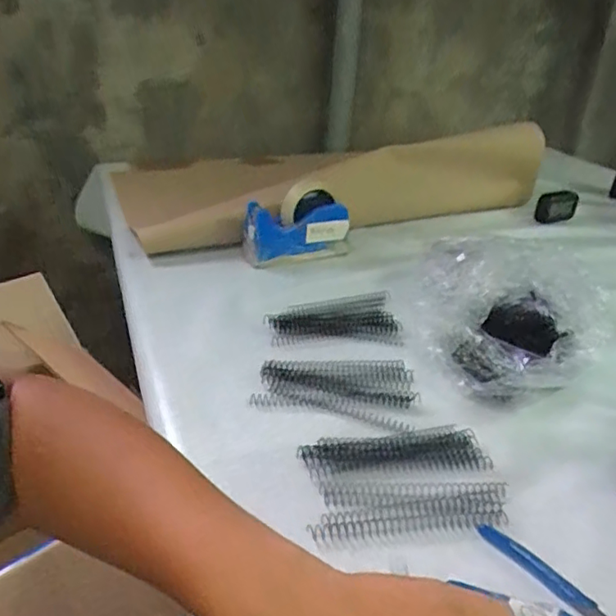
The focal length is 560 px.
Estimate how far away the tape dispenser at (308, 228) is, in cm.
84.5
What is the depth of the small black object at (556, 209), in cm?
106.5
